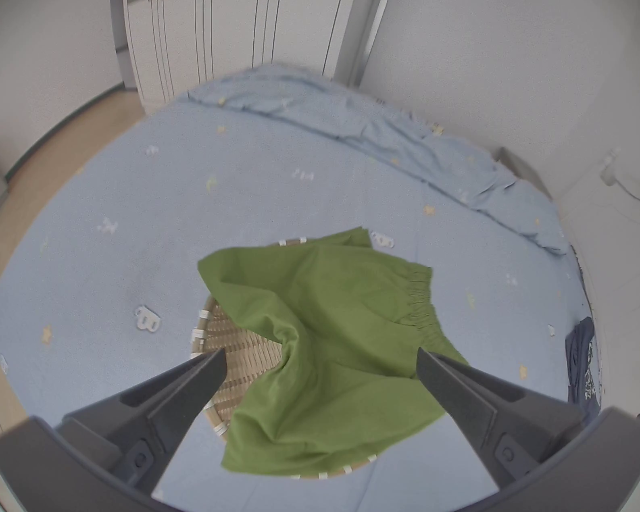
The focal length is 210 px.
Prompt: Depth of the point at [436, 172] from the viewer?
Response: approximately 22 in

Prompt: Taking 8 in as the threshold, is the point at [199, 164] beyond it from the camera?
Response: yep

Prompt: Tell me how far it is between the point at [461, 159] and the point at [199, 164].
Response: approximately 31 in

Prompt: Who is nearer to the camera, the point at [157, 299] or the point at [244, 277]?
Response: the point at [244, 277]

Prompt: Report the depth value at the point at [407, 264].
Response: approximately 9 in

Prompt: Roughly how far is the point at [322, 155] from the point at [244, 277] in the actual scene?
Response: approximately 17 in

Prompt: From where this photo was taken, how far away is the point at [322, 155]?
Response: approximately 20 in

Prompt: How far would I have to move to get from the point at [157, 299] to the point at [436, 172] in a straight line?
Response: approximately 29 in

